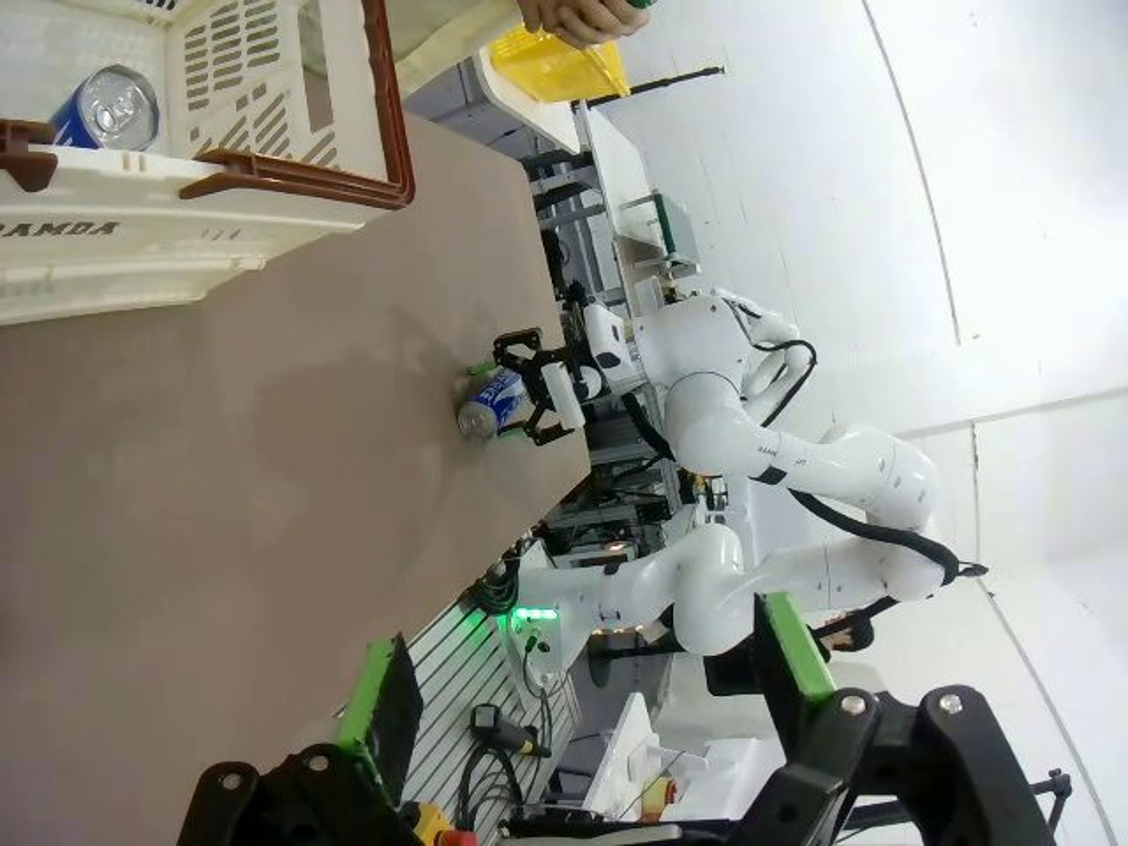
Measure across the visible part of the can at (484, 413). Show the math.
Physical span ~ 10.1 cm
Endpoints: (464, 434), (520, 378)
Span in the image = sqrt((520 - 464)**2 + (434 - 378)**2) = 79 px
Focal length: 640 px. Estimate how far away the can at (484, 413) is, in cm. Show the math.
Distance = focal length * physical span / span in the image = 640 * 10.1 / 79 = 81.8 cm
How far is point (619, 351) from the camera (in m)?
0.737
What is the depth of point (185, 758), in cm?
33.4
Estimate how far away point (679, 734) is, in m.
3.749
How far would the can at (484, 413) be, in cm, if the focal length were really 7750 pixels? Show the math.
Distance = focal length * physical span / span in the image = 7750 * 10.1 / 79 = 990.8 cm
